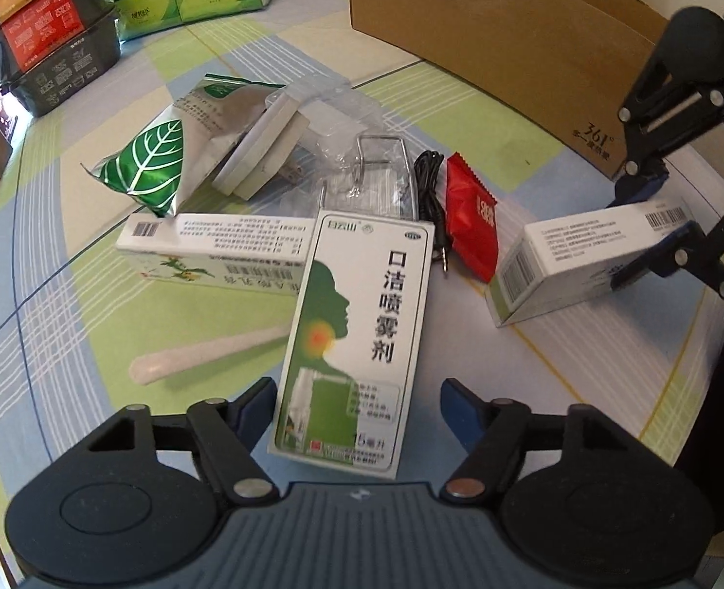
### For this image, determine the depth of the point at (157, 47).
~36.7 centimeters

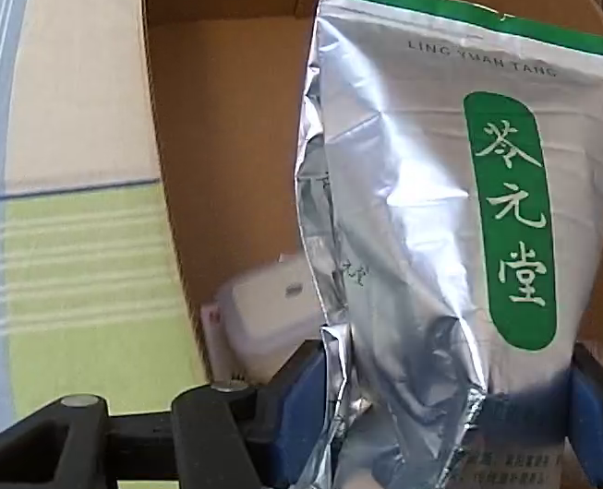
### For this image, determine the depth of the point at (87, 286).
~34.4 centimeters

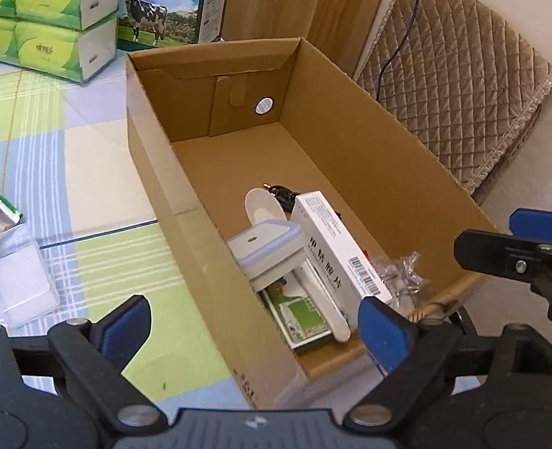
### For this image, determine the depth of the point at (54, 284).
~31.5 centimeters

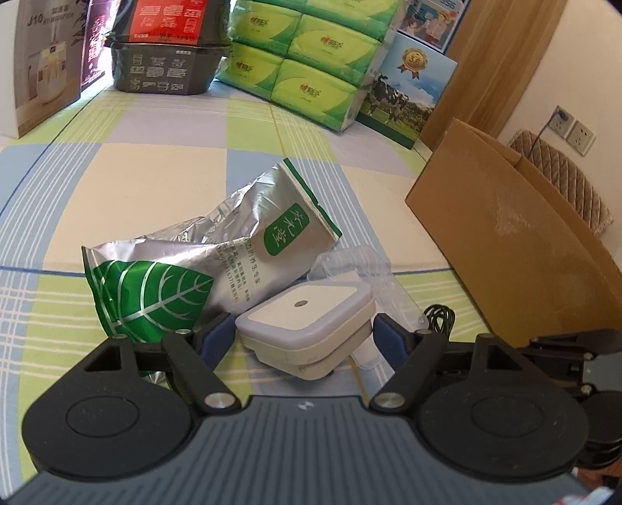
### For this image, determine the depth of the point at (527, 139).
~65.7 centimeters

